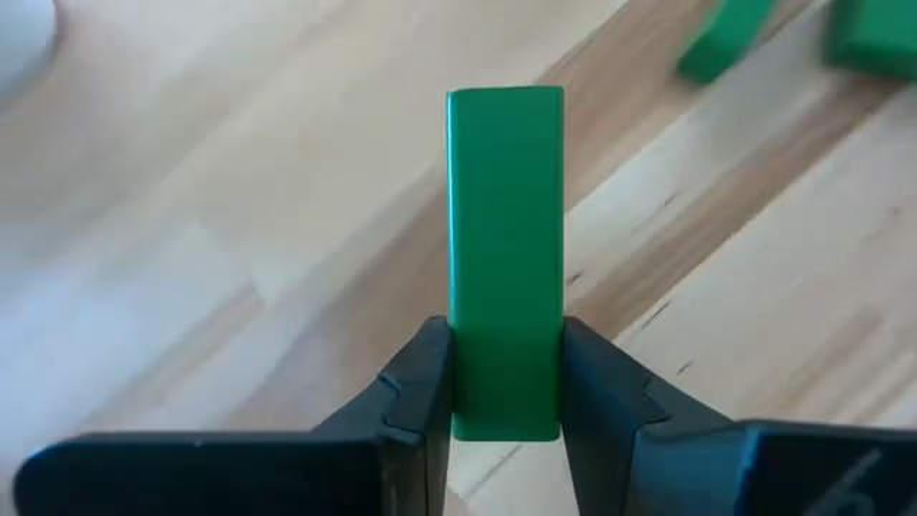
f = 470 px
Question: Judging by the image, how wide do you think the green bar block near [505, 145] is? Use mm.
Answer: 22 millimeters

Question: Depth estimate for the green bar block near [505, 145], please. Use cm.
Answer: 9.0 centimeters or so.

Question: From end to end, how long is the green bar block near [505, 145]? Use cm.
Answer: Approximately 6.9 centimeters.

